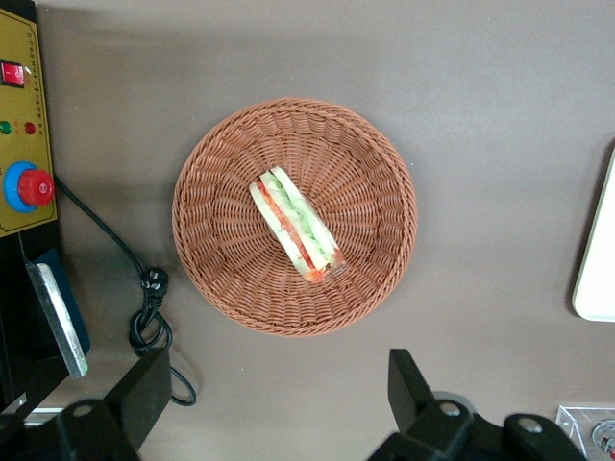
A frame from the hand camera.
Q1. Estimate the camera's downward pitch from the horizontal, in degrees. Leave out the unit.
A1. 76

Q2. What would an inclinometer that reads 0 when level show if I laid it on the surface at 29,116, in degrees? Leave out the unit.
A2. 88

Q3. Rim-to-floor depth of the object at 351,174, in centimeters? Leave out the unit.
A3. 4.1

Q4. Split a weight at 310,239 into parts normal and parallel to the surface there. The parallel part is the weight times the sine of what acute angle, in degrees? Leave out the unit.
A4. 25

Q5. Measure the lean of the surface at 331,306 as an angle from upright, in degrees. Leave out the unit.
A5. 36

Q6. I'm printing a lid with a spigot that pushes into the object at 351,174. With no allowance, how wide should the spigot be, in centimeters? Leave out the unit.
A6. 27.5

